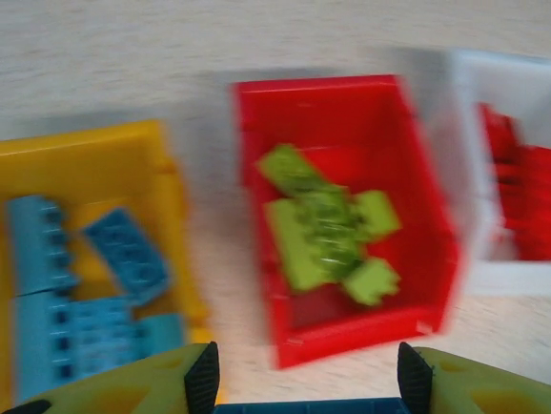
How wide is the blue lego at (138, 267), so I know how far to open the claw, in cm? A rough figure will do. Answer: 3 cm
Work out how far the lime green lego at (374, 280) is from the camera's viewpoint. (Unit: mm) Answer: It's 256 mm away.
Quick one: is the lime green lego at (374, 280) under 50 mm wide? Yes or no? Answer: Yes.
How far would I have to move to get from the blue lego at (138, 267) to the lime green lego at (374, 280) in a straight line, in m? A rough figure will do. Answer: I get 0.16 m.
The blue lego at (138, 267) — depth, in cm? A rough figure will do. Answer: Close to 24 cm.
